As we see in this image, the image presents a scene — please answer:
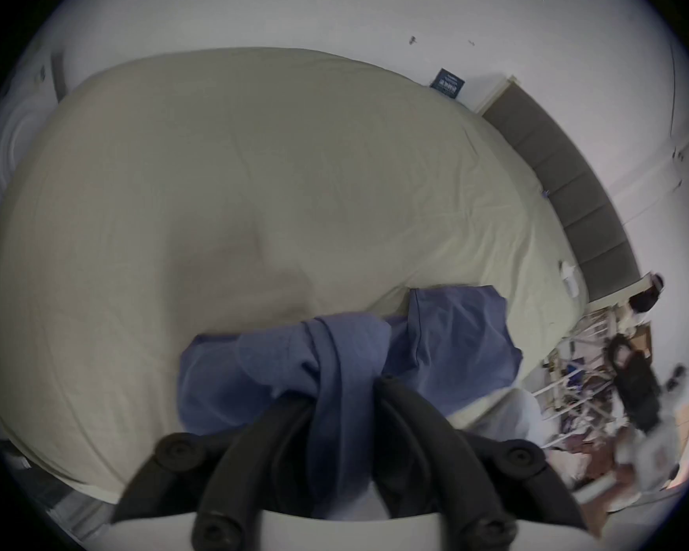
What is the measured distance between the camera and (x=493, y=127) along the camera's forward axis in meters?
0.797

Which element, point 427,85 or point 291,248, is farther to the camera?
point 427,85

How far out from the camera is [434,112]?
56.8cm

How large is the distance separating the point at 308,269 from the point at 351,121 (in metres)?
0.335

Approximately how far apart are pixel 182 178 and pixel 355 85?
1.714ft

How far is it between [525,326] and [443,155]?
0.432 m

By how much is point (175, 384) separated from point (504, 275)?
53.4 cm

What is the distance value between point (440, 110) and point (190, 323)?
913 mm

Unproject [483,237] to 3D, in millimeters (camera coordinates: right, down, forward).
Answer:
(276, -75, 384)

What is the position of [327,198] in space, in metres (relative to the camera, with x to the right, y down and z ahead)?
(-0.023, -0.102, 0.284)

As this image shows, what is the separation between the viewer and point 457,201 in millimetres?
392

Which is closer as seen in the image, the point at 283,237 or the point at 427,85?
the point at 283,237

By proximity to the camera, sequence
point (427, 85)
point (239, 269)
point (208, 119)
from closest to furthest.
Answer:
1. point (239, 269)
2. point (208, 119)
3. point (427, 85)

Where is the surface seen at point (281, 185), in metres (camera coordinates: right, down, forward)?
(-0.083, -0.117, 0.268)

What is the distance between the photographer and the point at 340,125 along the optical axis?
14.19 inches

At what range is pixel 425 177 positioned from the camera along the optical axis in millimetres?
382

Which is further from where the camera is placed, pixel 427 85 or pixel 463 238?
pixel 427 85

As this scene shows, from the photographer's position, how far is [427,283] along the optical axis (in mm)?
291

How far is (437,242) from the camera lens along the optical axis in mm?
327

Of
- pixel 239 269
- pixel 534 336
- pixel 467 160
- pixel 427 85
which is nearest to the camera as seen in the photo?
pixel 239 269

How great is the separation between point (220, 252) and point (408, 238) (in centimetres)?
24.5

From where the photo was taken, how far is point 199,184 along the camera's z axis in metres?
0.230

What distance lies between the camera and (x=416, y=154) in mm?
405
